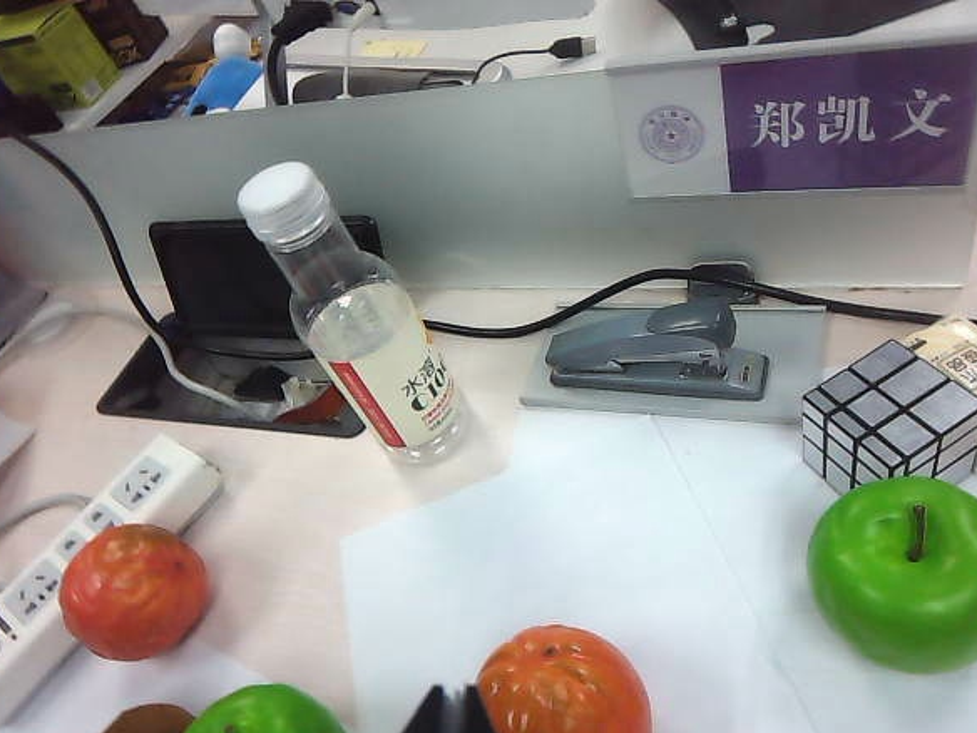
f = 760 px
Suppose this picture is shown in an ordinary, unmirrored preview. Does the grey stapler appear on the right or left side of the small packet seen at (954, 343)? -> left
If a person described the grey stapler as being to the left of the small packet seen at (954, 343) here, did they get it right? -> yes
